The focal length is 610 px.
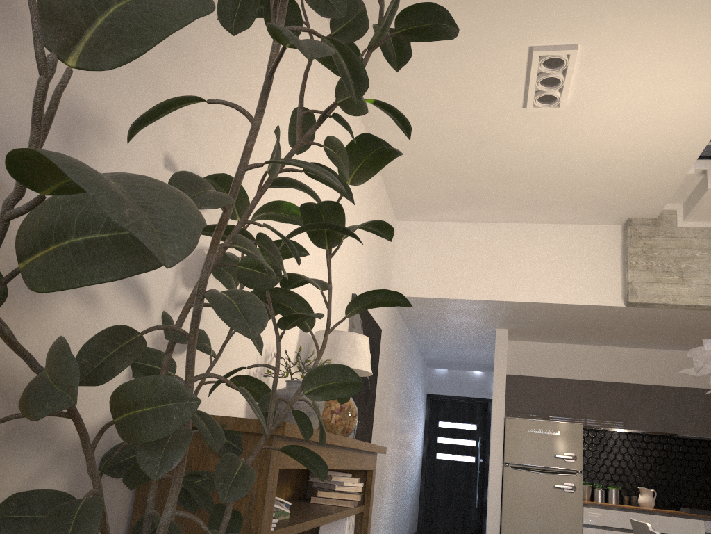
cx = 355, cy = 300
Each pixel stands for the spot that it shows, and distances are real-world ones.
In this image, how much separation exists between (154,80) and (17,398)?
1.01 metres

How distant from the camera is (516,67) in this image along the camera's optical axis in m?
3.85

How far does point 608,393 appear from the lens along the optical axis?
7.06 m

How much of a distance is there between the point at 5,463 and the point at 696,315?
602 cm

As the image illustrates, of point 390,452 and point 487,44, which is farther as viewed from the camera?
point 390,452

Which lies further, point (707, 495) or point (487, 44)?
point (707, 495)

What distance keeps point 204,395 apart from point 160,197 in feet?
6.11

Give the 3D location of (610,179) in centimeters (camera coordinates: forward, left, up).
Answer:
(514, -213, 101)

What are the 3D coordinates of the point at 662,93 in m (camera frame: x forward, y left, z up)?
(3.95, -1.97, 1.33)

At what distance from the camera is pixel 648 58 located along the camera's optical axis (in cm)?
364

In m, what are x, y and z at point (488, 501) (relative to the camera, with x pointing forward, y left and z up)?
(6.75, -1.46, -2.20)

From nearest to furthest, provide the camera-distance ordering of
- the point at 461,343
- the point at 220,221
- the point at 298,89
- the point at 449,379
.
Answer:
the point at 220,221
the point at 298,89
the point at 461,343
the point at 449,379

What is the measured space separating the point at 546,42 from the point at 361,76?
290 centimetres

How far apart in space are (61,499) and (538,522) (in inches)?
250

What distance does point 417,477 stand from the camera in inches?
384

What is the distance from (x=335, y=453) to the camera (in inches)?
99.4

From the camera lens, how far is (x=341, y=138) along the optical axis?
4067mm

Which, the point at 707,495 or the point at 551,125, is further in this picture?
the point at 707,495

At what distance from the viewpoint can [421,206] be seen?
6.05m

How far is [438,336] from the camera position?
7985 mm

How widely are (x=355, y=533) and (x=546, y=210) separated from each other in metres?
3.73

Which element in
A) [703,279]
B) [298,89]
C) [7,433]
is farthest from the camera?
[703,279]

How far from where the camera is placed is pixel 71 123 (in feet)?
4.91
